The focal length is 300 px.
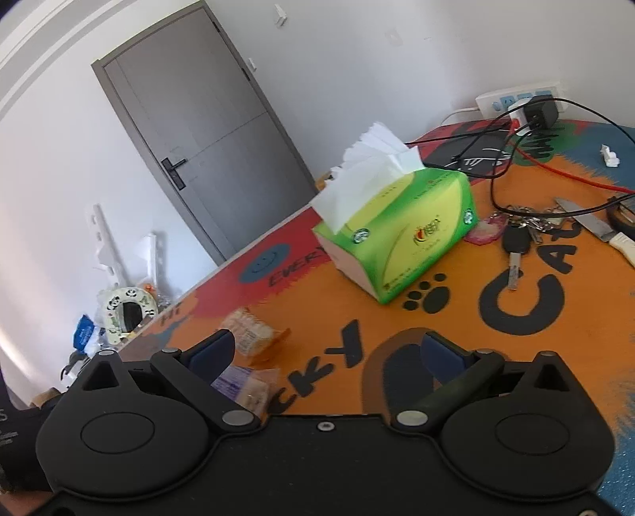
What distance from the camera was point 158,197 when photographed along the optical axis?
63.96 inches

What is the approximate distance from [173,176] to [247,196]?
0.507 m

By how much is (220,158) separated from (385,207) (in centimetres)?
175.0

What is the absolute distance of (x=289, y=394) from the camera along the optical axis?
21.8 cm

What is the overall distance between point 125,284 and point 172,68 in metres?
1.412

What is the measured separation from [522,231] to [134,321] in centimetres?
188.8

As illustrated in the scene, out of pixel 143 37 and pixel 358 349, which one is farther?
pixel 143 37

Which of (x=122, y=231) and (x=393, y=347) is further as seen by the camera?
(x=122, y=231)

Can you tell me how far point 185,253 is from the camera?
1.789 metres

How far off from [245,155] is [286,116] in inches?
14.36

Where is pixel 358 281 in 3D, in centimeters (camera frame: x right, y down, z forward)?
(2.9, 1.7, 27.1)

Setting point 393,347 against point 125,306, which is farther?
point 125,306

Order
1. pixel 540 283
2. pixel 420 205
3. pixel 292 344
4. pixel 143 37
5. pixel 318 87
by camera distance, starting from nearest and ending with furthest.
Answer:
pixel 540 283 < pixel 420 205 < pixel 292 344 < pixel 318 87 < pixel 143 37

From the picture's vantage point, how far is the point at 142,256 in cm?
167.0

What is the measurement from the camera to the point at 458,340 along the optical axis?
0.600ft

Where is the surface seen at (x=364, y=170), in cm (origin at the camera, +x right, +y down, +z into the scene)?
(3.5, -8.3, 26.0)

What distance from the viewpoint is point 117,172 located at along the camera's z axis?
1.467 meters

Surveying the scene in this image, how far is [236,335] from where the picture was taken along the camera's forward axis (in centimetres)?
27.9

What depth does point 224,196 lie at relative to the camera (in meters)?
1.797

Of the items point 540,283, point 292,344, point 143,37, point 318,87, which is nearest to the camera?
point 540,283

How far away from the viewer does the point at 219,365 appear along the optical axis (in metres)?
0.112

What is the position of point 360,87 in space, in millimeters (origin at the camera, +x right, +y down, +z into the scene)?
(114, -583, 866)

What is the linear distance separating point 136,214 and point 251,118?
0.954 meters
